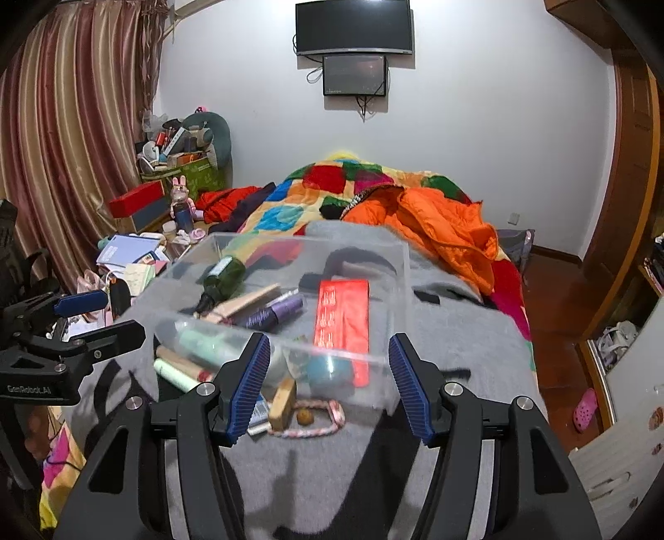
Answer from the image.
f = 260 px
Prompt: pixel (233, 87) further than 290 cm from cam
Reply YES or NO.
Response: NO

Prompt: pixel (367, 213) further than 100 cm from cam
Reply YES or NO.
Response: NO

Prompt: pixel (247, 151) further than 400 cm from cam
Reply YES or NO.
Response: NO

